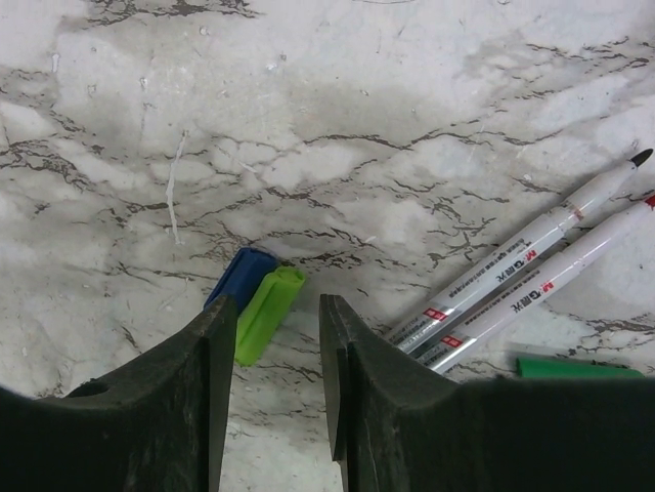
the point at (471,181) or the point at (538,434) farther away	point at (471,181)
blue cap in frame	yes
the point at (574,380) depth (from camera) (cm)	3.6
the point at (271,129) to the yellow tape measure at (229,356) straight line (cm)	no yellow tape measure in view
